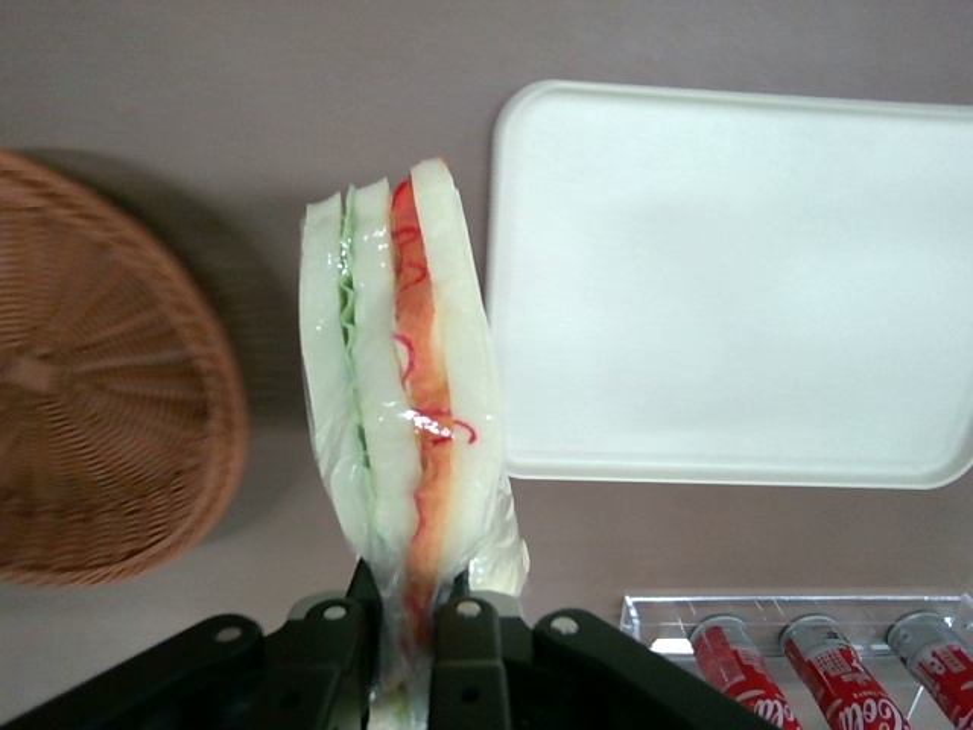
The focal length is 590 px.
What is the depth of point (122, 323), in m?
0.376
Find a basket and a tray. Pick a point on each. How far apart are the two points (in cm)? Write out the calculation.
Basket: pixel (90, 380), depth ≈ 39.1 cm
Tray: pixel (732, 291), depth ≈ 39.4 cm
Gap across the image ≈ 43.3 cm
Depth gap = 39.4 − 39.1 = 0.3 cm
Total distance = √(gap across the image² + depth gap²) = √(43.3² + 0.3²) = 43.3 cm
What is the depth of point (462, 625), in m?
0.111
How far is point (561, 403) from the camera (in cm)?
42.3
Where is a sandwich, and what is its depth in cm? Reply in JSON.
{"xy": [408, 411], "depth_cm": 15.0}
